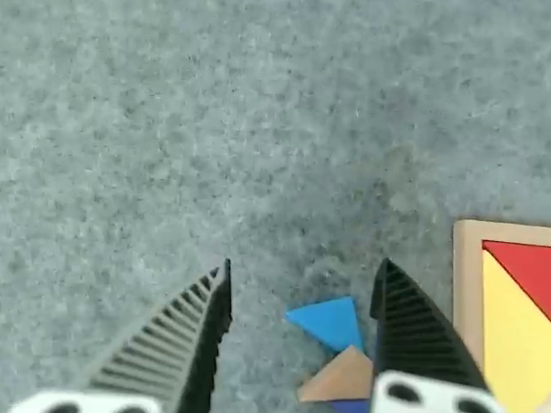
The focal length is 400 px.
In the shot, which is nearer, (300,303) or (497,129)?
(300,303)

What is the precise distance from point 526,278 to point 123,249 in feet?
0.640

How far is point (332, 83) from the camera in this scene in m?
0.214

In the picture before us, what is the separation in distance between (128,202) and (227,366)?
91 millimetres

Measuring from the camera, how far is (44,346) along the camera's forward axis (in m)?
0.183

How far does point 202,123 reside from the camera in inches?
8.09

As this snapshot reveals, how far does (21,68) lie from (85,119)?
0.044 meters

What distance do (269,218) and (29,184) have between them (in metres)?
0.117

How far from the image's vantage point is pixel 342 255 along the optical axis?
19.8cm

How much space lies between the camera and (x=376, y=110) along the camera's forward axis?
0.213 meters

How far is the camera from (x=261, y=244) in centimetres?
19.6

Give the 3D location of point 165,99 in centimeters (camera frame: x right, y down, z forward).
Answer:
(-5.7, -5.5, 20.7)

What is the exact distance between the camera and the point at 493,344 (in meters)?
0.191

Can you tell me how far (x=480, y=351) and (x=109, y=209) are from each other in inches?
7.46

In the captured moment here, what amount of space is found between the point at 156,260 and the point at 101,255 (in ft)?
0.083

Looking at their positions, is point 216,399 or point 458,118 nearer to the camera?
point 216,399

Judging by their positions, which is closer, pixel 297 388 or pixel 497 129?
pixel 297 388

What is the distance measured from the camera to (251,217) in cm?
19.8

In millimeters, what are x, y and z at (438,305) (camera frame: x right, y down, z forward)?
(80, 48, 197)

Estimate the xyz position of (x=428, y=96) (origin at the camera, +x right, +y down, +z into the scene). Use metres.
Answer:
(0.082, -0.059, 0.216)

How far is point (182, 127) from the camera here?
0.204 metres
